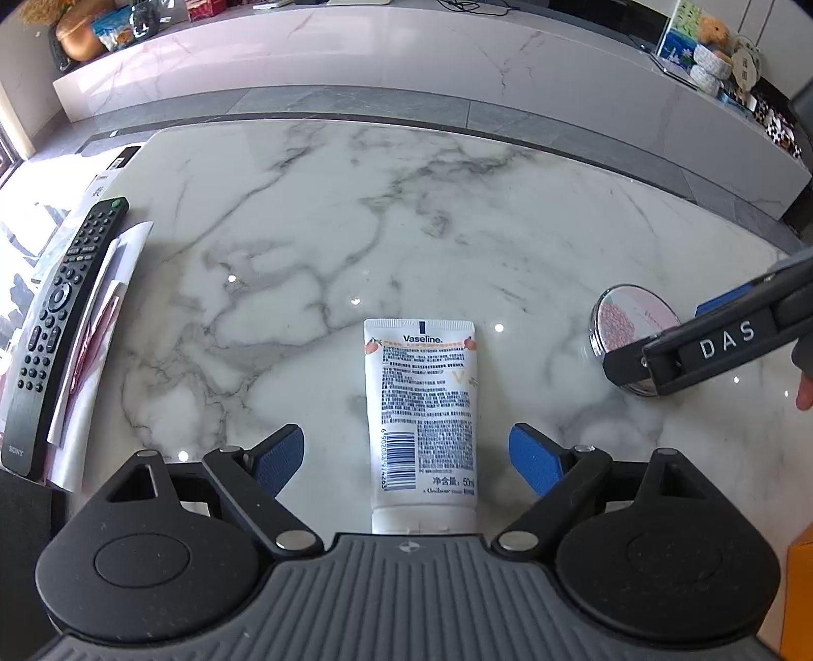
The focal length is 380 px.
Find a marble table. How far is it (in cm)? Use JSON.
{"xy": [315, 214], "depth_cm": 22.5}
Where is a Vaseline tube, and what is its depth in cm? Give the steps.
Pixel: (422, 407)
Endpoints: (368, 427), (476, 426)
Size in pixels = sqrt((476 - 368)^2 + (427 - 426)^2) = 108 px
True size: about 4.5 cm
Distance = focal length * true size / size in pixels = 380 * 4.5 / 108 = 15.8 cm
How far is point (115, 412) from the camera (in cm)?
16.1
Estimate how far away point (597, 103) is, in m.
0.899
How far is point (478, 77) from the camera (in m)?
0.931
